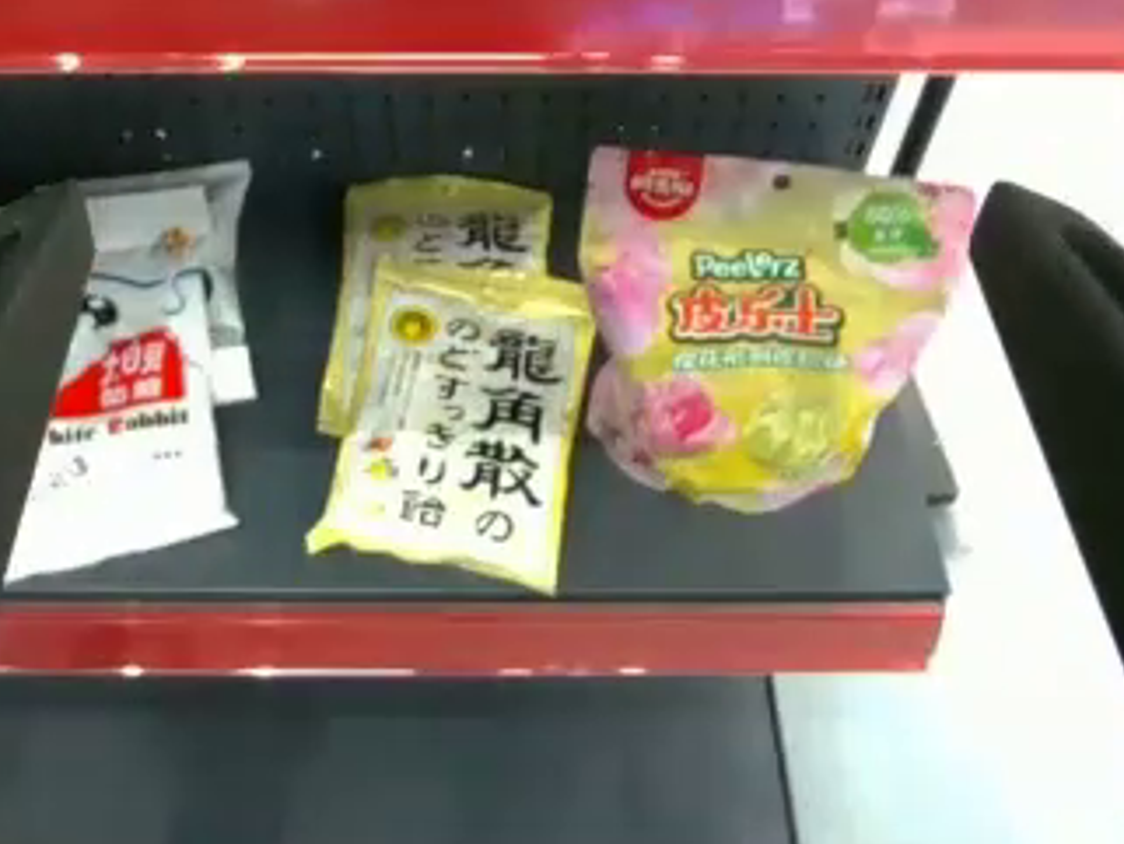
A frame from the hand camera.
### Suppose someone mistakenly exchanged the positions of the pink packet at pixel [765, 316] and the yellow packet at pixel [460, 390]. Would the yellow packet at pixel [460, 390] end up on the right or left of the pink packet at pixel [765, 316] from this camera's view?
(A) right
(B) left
(A)

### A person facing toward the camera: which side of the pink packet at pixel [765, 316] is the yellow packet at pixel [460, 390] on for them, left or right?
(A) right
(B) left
(A)

